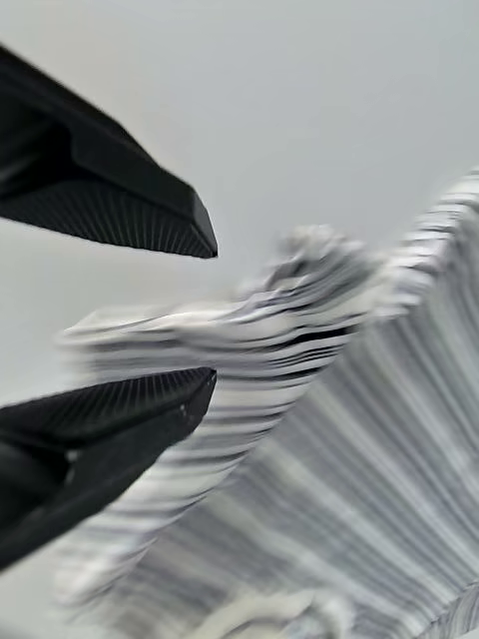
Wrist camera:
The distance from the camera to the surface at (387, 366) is 7 inches.
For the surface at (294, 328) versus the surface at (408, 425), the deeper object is the surface at (408, 425).
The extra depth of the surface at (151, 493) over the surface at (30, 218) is 3 inches.
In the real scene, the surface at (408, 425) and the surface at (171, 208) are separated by 8 inches, point to point.
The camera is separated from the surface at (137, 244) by 3 inches.
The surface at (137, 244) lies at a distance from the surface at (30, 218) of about 1 inch.
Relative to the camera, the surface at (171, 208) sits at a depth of 3 inches.
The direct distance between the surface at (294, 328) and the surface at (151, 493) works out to 4 inches.
